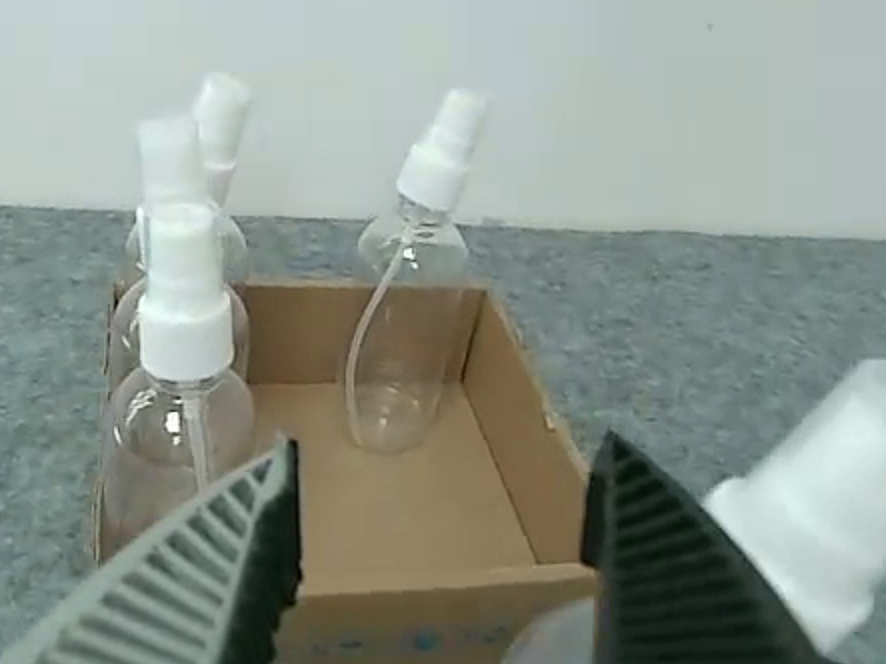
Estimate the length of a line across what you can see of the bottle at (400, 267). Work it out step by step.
Physical size ≈ 4.3 cm
Edges: (356, 262), (465, 276)
Size in the image = √((465 − 356)² + (276 − 262)²) = 110 px
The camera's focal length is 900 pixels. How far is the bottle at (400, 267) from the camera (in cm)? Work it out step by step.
Distance from the camera = focal length × physical size / size in the image = 900 × 4.3 / 110 = 35.2 cm
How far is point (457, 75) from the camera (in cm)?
50.6
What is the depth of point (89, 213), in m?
0.501
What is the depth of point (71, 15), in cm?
45.1
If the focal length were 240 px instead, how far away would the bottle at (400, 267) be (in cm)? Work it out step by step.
Distance from the camera = focal length × physical size / size in the image = 240 × 4.3 / 110 = 9.4 cm
